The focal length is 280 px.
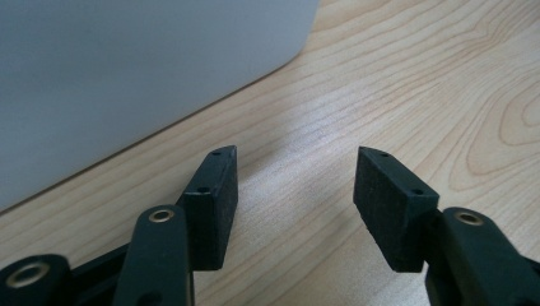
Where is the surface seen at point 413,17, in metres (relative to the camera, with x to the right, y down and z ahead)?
(0.096, -0.091, 0.184)

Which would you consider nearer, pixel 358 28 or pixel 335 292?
pixel 335 292

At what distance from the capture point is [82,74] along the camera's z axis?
3.01 inches

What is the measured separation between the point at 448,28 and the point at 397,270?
17.7cm

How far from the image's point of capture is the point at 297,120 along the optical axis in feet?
0.44

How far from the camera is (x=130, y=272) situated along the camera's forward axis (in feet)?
0.17

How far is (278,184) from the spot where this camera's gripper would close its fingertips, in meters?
0.009

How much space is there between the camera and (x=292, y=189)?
0.382 ft

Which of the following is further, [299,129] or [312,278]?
[299,129]

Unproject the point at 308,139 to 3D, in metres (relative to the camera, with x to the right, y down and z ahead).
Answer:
(0.018, -0.006, 0.129)

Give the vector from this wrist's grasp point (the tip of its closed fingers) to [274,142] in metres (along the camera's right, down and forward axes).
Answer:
(-0.008, -0.013, 0.013)

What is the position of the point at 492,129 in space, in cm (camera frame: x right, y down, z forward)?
(11.5, -1.2, 14.2)

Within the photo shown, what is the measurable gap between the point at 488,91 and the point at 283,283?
15.5 cm

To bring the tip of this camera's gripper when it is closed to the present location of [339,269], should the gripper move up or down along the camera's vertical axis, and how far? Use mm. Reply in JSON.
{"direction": "down", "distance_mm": 36}

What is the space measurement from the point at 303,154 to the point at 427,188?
60 mm

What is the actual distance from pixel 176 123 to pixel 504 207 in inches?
5.96

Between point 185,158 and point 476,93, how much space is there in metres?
0.16

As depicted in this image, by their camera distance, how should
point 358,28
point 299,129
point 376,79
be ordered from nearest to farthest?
point 299,129 → point 376,79 → point 358,28

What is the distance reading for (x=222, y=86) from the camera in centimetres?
12.5

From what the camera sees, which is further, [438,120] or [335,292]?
[438,120]

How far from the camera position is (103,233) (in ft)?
0.33

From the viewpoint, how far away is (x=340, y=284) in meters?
0.10

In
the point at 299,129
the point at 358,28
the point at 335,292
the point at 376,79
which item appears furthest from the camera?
the point at 358,28

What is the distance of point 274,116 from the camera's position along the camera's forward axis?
13.4 cm

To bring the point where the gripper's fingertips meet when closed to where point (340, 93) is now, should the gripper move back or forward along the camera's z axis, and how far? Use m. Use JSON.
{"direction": "forward", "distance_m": 0.031}

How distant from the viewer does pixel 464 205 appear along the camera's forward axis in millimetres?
119

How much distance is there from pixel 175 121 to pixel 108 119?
0.101ft
